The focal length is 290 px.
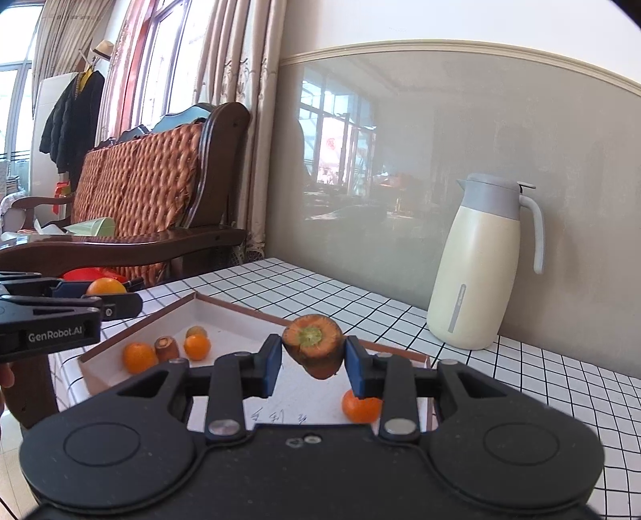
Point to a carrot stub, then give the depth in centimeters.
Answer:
[313, 345], 13.5 centimeters

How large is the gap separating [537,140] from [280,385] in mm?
579

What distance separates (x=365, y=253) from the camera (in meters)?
0.66

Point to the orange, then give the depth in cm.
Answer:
[106, 287], 17.9 cm

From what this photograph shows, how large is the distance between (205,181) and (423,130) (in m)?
0.51

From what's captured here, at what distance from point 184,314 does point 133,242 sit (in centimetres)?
25.3

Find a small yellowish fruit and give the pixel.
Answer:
(196, 331)

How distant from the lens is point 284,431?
0.06 metres

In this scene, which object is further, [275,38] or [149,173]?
[149,173]

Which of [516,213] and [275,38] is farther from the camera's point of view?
[275,38]

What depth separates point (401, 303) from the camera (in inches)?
22.56

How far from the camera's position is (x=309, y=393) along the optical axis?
0.31 metres

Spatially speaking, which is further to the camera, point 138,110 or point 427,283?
point 138,110

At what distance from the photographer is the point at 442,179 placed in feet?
1.72

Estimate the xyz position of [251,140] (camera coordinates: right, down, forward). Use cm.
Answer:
(-16.2, -34.4, 71.9)

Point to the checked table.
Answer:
(561, 380)

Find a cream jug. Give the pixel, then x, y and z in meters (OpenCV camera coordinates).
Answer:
(483, 264), at (0.246, -0.010, 0.384)

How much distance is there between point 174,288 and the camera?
515 mm

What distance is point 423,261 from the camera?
0.58 m

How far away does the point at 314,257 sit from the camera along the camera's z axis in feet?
2.42

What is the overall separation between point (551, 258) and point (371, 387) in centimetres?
52.9

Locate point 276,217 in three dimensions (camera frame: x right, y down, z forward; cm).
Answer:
(-10.0, -14.5, 79.1)
